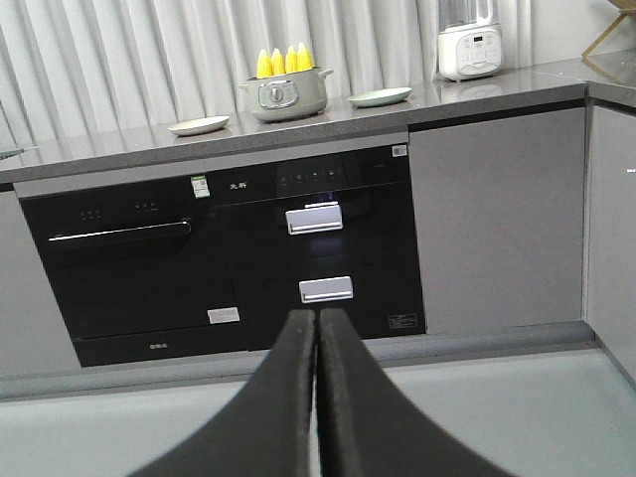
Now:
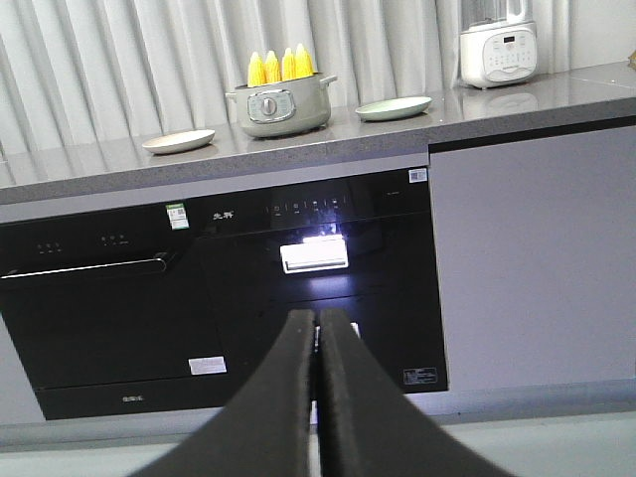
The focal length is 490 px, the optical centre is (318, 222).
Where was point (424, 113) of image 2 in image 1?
[406, 101]
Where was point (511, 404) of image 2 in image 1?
[479, 346]
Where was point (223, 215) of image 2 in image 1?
[238, 185]
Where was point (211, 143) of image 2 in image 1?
[225, 127]
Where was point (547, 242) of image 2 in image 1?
[505, 206]
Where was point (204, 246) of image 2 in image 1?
[222, 212]
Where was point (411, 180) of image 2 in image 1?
[394, 154]
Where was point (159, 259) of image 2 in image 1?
[185, 223]
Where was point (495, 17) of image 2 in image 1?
[467, 20]
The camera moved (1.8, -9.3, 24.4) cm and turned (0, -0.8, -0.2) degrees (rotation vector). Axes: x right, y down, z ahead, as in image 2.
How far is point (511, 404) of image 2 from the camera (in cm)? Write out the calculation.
Match in image 1: (479, 346)
Lens distortion: small
Corrected for the turn = (479, 346) rotated by (0, 0.8, 0.2) degrees = (486, 347)
Shift in y = 347 - 404 = -57 px
Pixels from centre = 347 - 222 = 125 px
Depth = (focal length * move down - pixels from centre * move ahead) / shift = (490 * (-9.3) - 125 * 24.4) / (-57) = (-4557 - 3050) / (-57) = -7607 / (-57) = 133.5 cm
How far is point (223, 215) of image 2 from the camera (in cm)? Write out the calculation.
Match in image 1: (238, 185)
Lens distortion: small
Corrected for the turn = (238, 185) rotated by (0, 0.8, 0.2) degrees = (245, 185)
Shift in y = 185 - 215 = -30 px
Pixels from centre = 185 - 222 = -37 px
Depth = (focal length * move down - pixels from centre * move ahead) / shift = (490 * (-9.3) - (-37) * 24.4) / (-30) = (-4557 - (-902.8)) / (-30) = -3654.2 / (-30) = 121.8 cm
